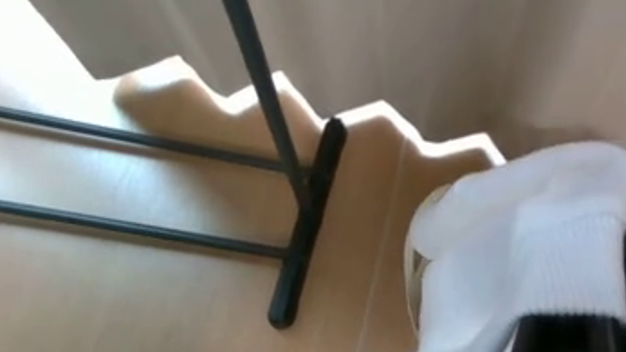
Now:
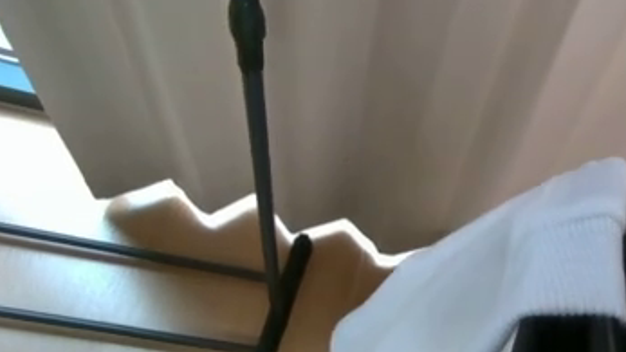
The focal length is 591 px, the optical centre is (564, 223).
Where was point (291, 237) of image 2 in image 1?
[321, 122]
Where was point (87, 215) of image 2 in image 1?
[95, 98]
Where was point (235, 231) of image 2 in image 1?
[257, 117]
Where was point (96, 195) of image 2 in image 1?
[96, 76]
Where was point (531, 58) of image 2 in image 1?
out of view
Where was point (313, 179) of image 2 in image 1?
[336, 46]
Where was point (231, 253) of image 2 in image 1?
[255, 142]
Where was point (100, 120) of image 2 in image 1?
out of view
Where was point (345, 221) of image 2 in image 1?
[383, 104]
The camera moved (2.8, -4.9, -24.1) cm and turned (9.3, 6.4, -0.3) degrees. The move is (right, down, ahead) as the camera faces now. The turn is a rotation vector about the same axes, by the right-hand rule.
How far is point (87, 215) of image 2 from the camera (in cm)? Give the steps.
Match in image 1: (95, 98)
Lens distortion: too large to triangulate
Depth by eye ≈ 122.6 cm
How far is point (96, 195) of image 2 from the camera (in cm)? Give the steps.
Match in image 1: (96, 76)
Lens distortion: too large to triangulate
Depth by eye ≈ 120.2 cm
